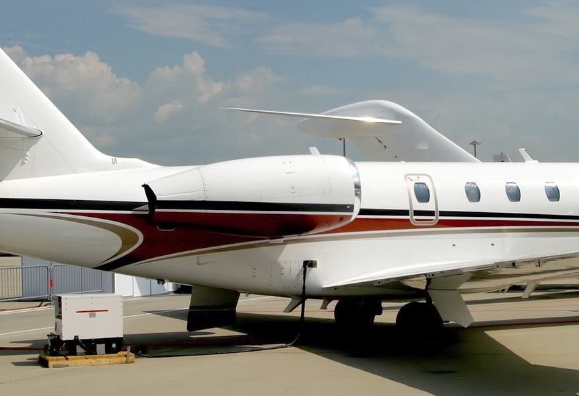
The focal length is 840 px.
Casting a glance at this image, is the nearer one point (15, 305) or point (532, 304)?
point (532, 304)

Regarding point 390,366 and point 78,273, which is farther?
point 78,273

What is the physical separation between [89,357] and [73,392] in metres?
2.01

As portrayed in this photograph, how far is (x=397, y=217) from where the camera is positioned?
12488mm

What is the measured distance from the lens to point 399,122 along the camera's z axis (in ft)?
57.7

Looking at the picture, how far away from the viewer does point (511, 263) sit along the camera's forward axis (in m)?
9.11

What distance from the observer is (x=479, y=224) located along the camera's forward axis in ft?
42.2

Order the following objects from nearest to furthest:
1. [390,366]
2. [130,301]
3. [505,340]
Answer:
[390,366] < [505,340] < [130,301]

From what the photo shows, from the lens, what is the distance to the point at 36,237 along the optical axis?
11.6 meters

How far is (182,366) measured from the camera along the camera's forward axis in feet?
37.2

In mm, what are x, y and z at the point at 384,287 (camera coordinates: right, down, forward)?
(1370, 1287, 12061)

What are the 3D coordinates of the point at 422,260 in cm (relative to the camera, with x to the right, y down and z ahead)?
(201, 94, 1258)

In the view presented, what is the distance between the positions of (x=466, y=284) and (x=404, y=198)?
2102 millimetres

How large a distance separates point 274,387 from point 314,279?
116 inches

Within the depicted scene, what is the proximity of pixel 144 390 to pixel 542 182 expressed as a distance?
7335 millimetres

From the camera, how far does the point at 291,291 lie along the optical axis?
40.8 feet

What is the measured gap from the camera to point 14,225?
1154 centimetres

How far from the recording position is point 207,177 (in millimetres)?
11683

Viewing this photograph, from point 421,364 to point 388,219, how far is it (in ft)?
7.86

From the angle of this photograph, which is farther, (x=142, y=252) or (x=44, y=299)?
(x=44, y=299)

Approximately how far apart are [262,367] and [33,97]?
194 inches

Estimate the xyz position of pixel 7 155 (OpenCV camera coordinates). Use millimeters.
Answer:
(-3811, -586, 11651)

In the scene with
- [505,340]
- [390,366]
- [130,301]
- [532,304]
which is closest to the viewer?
[390,366]
